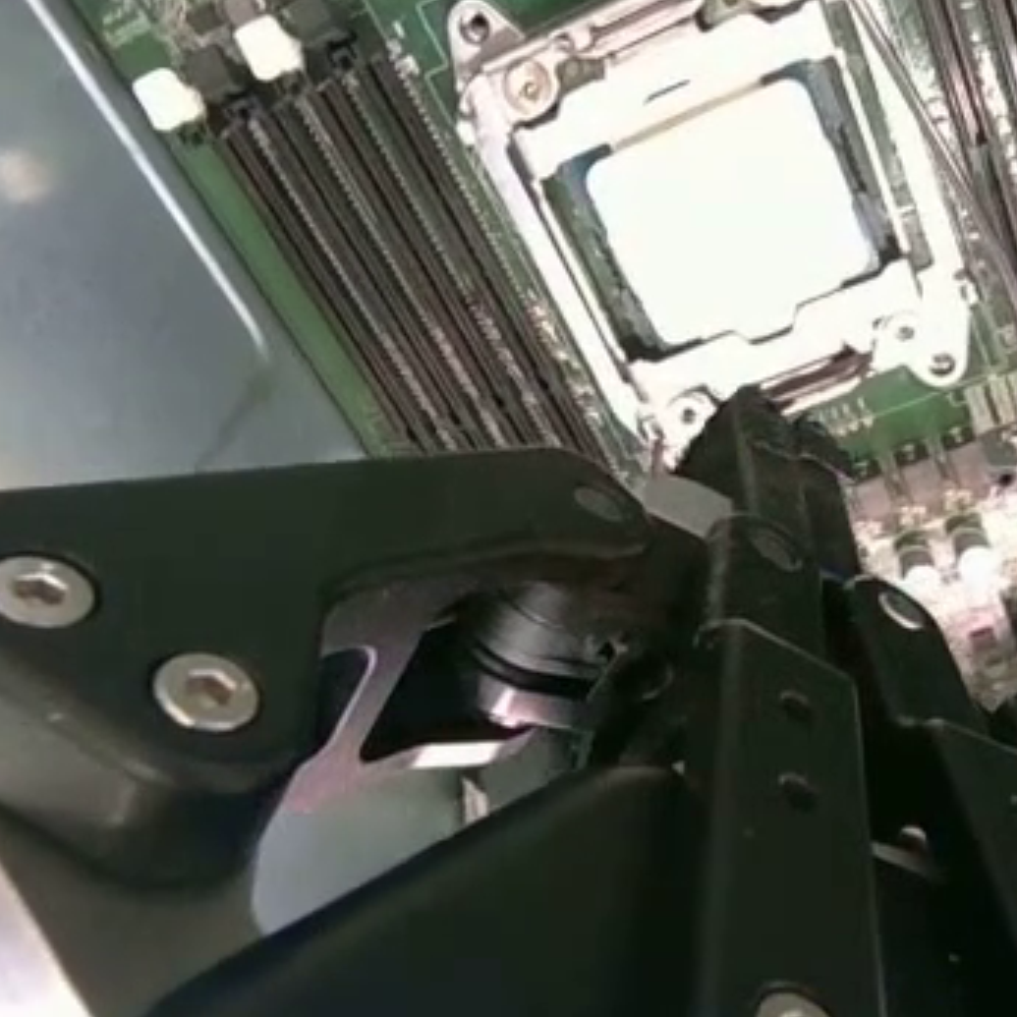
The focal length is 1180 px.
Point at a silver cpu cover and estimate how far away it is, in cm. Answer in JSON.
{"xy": [706, 151], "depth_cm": 20.6}
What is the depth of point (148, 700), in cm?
6.8
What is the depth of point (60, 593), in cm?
7.1
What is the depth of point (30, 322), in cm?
17.1
